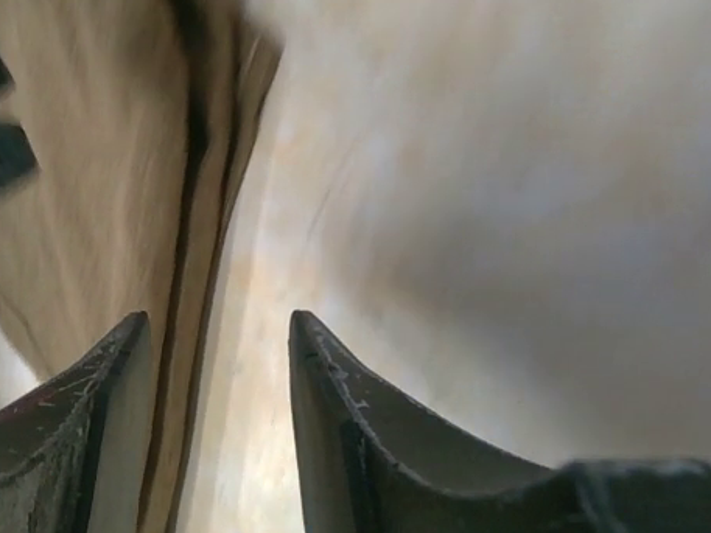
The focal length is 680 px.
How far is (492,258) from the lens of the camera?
13.1cm

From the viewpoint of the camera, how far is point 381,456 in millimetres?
75

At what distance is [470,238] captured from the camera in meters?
0.134

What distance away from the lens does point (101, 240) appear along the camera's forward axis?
0.776 feet

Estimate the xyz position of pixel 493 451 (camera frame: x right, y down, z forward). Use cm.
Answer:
(1.5, 2.1, 8.1)

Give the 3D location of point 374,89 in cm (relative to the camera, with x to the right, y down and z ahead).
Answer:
(0.4, -3.8, 14.4)

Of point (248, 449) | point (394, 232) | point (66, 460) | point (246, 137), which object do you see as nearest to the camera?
point (66, 460)

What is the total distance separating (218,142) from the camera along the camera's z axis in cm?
17.6

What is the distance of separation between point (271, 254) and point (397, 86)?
0.062 meters

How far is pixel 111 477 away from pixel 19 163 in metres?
0.066

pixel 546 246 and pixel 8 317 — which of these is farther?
pixel 8 317

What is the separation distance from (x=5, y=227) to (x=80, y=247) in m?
0.136

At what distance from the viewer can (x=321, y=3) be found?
0.493 ft

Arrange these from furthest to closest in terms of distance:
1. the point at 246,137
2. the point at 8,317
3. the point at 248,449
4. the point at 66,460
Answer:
the point at 8,317 → the point at 248,449 → the point at 246,137 → the point at 66,460

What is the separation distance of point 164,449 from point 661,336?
16.6 centimetres

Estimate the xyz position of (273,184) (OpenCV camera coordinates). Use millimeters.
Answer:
(-22, -22, 175)

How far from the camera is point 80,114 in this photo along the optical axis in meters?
0.223

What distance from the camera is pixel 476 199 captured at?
5.16 inches

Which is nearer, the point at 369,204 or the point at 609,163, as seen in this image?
the point at 609,163

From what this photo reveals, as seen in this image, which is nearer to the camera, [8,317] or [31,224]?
[31,224]

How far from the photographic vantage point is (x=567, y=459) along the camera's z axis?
12.9cm

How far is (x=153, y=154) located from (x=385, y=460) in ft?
0.396

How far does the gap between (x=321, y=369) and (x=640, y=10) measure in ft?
0.234
